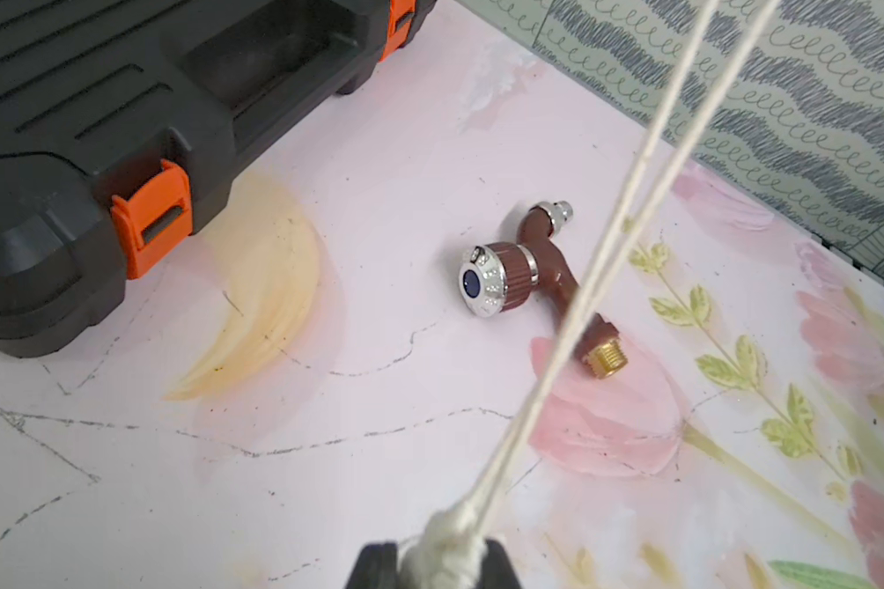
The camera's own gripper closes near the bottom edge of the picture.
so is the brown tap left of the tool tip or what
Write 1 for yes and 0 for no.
0

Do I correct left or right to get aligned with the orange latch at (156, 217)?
left

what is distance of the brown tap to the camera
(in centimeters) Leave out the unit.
33.3

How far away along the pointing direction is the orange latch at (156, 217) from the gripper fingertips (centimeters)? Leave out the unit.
17.7

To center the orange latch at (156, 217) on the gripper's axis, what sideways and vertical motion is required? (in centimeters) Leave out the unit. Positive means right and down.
[-12.1, 2.2]

